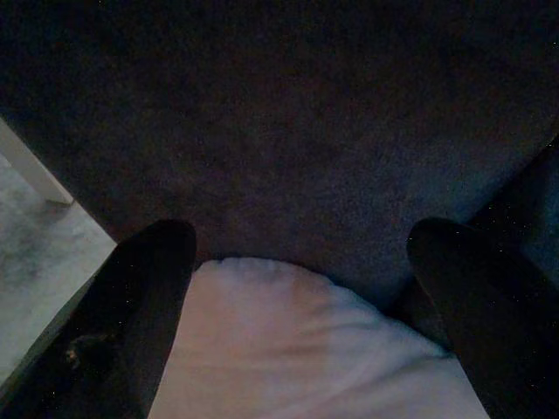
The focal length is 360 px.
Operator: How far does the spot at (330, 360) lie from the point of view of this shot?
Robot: Roughly 0.185 m from the viewpoint.
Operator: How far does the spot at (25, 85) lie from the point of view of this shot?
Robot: Roughly 0.138 m from the viewpoint.
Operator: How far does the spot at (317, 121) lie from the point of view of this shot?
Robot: Roughly 0.136 m from the viewpoint.
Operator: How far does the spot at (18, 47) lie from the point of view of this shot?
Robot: Roughly 0.124 m from the viewpoint.
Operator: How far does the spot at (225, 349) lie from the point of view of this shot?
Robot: Roughly 0.187 m from the viewpoint.
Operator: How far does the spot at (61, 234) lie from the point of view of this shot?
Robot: Roughly 0.533 m from the viewpoint.
